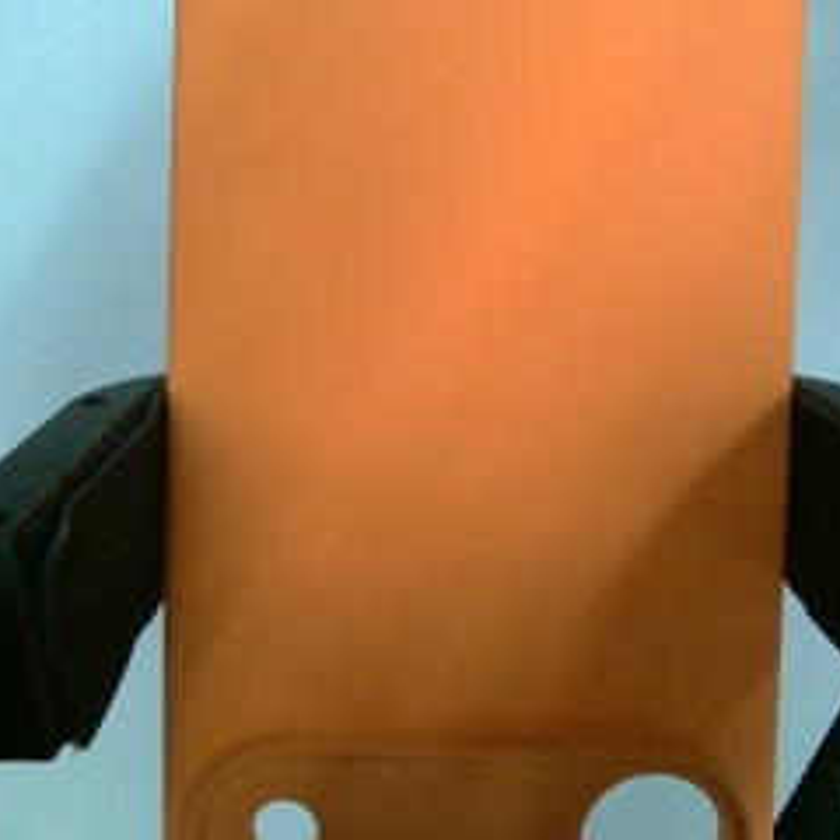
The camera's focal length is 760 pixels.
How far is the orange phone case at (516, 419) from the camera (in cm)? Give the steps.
Physical size ≈ 6.9 cm
Edges: (174, 415), (786, 423)
Apparent size = sqrt((786 - 174)^2 + (423 - 415)^2) = 612 px
Distance = focal length * physical size / apparent size = 760 * 6.9 / 612 = 8.6 cm
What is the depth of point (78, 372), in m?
0.21
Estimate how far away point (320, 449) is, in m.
0.08
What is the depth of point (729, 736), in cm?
8.7
